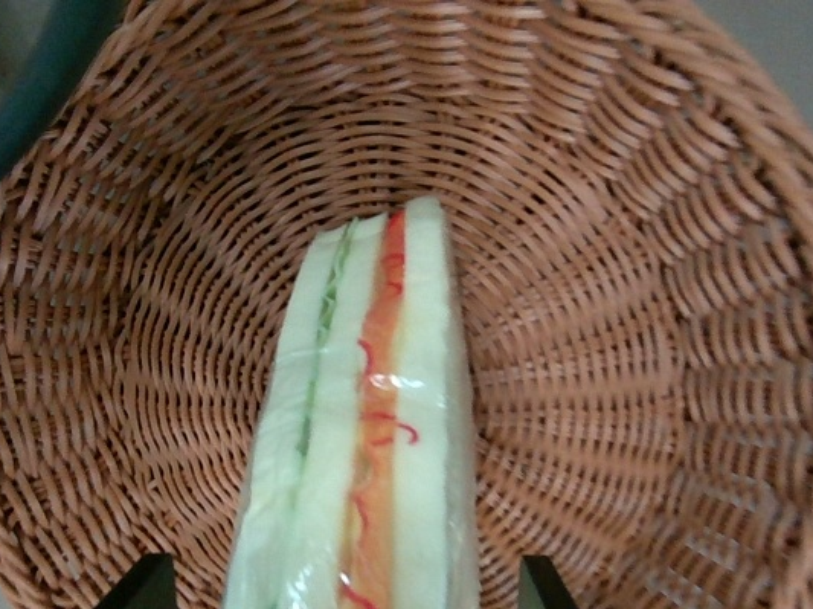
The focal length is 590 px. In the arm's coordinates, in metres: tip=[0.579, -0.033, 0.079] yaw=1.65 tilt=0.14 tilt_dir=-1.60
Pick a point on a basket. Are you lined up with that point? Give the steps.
Basket: at (664, 267)
Spot straight below the gripper: (352, 563)
Error right in the image ≈ 0.096 m
Error up in the image ≈ 0.082 m
Image right, in the arm's axes = (cos(yaw), sin(yaw)) = (cos(1.65), sin(1.65)) = (-0.079, 0.997)
Image up, in the arm's axes = (-sin(yaw), cos(yaw)) = (-0.997, -0.079)
Move = error right × image right + error up × image up = 0.096 × (-0.079, 0.997) + 0.082 × (-0.997, -0.079) = (-0.089, 0.089) m
Target = tip + move = (0.579, -0.033) + (-0.089, 0.089) = (0.490, 0.056) m
Length of the move = √((-0.089)² + 0.089²) = 0.126 m
Lined up (within 0.02 m)? 0.126 ≥ 0.02, so no
